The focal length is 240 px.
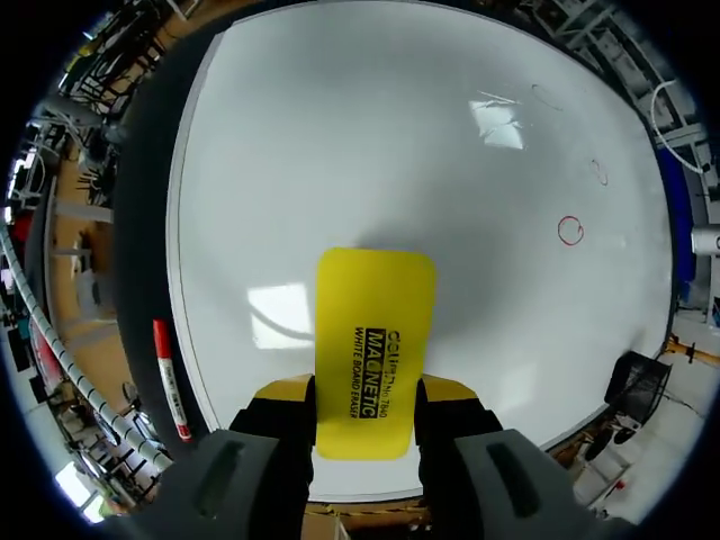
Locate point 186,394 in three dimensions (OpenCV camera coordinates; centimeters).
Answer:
(-17.8, 11.8, 16.2)

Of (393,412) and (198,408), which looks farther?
(198,408)

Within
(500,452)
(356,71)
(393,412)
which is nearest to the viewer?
(500,452)

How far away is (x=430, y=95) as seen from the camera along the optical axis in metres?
0.15

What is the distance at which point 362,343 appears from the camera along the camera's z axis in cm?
8.6

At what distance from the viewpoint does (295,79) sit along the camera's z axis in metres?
0.14

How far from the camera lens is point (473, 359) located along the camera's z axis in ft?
0.53

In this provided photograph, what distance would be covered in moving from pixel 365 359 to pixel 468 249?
4.40 inches

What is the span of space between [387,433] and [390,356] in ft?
0.14

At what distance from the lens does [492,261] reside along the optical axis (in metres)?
0.16

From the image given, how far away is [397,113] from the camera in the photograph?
0.15 meters

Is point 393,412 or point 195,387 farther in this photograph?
point 195,387

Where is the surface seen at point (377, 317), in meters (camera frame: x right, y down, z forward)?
(0.004, 0.016, 0.087)

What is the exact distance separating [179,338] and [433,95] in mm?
298

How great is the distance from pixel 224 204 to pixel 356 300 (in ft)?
0.44

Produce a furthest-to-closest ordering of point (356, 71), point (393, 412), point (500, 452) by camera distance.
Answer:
1. point (356, 71)
2. point (393, 412)
3. point (500, 452)

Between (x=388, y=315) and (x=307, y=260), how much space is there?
0.09 meters

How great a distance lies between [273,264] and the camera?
153mm

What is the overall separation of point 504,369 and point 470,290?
0.08 metres

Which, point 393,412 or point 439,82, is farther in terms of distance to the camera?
point 439,82

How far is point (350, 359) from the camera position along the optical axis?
0.09 m

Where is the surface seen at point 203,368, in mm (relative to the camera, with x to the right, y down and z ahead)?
(-139, 79, 155)

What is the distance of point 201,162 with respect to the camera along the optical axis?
0.15 m
